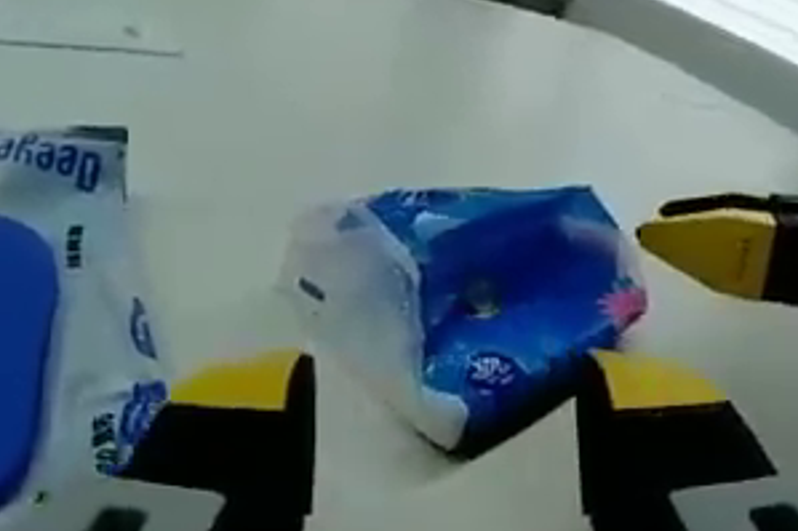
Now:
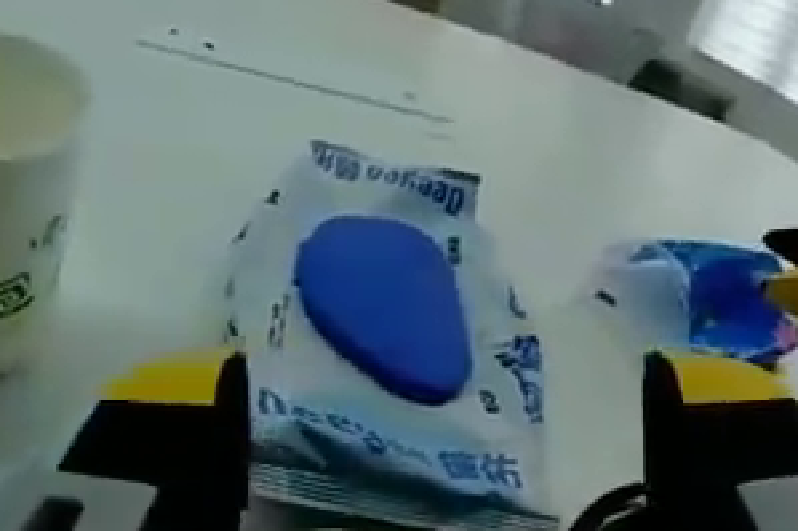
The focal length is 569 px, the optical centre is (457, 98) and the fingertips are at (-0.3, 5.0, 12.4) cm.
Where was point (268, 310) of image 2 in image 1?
out of view
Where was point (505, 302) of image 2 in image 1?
[126, 326]
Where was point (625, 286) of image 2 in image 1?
[331, 272]
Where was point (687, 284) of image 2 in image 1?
[409, 262]
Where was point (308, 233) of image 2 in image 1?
out of view
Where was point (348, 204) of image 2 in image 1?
out of view
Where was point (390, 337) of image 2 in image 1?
out of view
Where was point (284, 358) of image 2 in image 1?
out of view
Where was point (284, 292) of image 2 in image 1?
out of view
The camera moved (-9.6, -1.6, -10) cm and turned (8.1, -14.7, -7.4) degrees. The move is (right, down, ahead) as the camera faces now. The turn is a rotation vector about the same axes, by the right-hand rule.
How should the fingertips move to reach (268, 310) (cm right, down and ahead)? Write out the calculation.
Same point in image 1: out of view, so can't triangulate
Depth ≈ 17.6 cm
Right of the camera ≈ -6.4 cm
Down from the camera ≈ 7.2 cm
Offset = (right, down, depth) - fingertips = (-6.4, 7.2, 17.6) - (-0.3, 5.0, 12.4) = (-6.1, 2.2, 5.2) cm
Between the fingers? no
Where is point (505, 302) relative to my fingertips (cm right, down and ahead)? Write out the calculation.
Same point in image 1: (126, 326)
Lens distortion: too large to triangulate
Depth ≈ 25.9 cm
Right of the camera ≈ 2.3 cm
Down from the camera ≈ 9.8 cm
Offset = (right, down, depth) - fingertips = (2.3, 9.8, 25.9) - (-0.3, 5.0, 12.4) = (2.6, 4.8, 13.5) cm
Between the fingers? no
